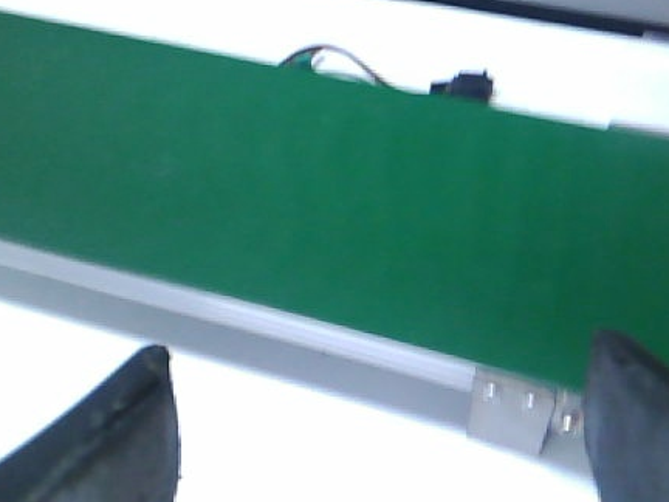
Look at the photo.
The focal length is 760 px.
The estimated depth of the spot at pixel [64, 405] from the camera is 392mm.
In this image, the depth of the spot at pixel [446, 468] is roughly 358mm.
Of the spot at pixel [473, 428] and the spot at pixel [609, 68], the one nearer the lens is the spot at pixel [473, 428].
Taking depth into account, the spot at pixel [372, 219] and the spot at pixel [64, 405] are 178mm apart.
The spot at pixel [525, 58] sits 500mm from the camera.
The spot at pixel [197, 488] sits 363mm from the camera.
